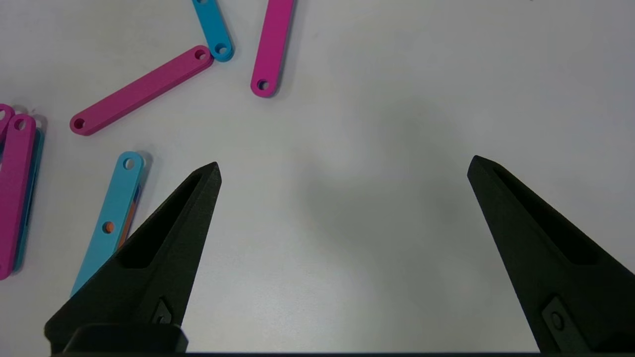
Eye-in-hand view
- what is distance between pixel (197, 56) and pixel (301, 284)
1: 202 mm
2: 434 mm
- 1: 202 mm
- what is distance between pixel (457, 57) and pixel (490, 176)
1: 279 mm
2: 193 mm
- 2: 193 mm
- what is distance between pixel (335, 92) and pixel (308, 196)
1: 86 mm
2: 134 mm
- 1: 86 mm
